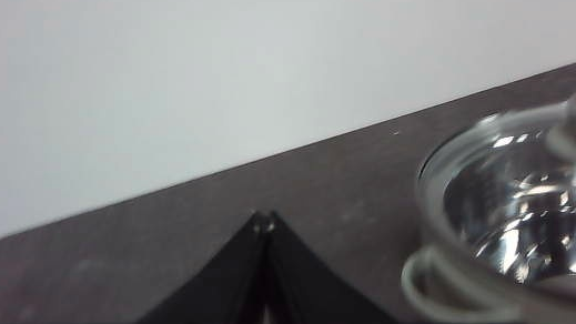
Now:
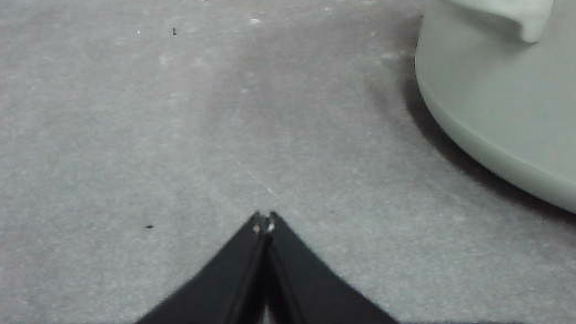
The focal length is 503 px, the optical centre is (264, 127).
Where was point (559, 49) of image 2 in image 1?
out of view
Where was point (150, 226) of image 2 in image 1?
out of view
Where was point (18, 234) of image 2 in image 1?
out of view
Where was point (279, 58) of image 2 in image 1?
hidden
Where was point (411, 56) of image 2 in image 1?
hidden
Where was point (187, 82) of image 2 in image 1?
out of view
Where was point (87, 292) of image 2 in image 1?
out of view
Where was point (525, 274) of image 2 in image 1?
out of view
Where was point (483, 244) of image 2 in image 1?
out of view
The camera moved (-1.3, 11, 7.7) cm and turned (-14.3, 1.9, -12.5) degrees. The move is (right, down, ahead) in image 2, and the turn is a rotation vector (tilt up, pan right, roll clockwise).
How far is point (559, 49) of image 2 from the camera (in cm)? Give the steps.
In image 1: out of view, so can't triangulate
Depth ≈ 21.6 cm
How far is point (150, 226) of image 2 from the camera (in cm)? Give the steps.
In image 1: out of view, so can't triangulate
Depth ≈ 27.4 cm
